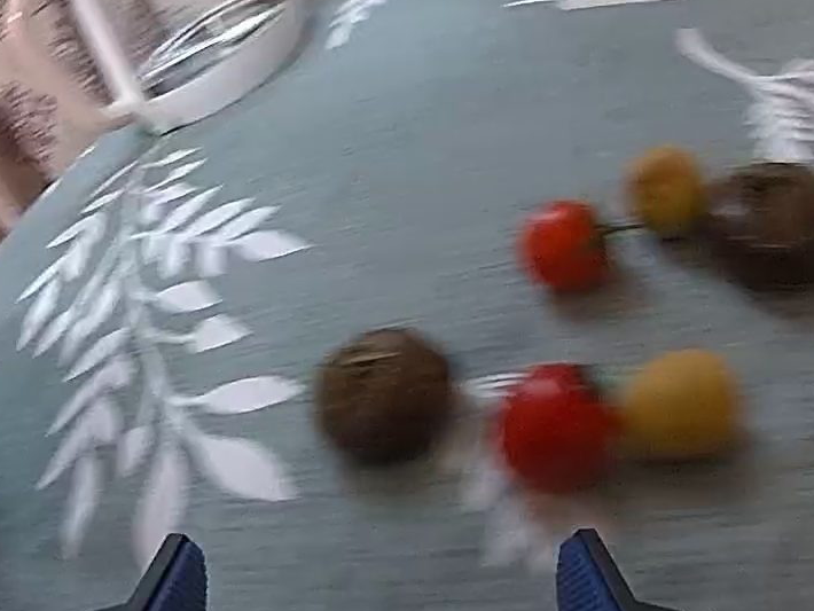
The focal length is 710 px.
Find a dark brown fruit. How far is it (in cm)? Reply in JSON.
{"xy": [384, 385], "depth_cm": 18.1}
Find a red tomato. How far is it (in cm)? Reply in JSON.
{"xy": [556, 431], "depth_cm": 15.0}
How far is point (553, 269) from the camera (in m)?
0.194
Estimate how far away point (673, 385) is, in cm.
14.3
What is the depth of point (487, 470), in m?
0.174
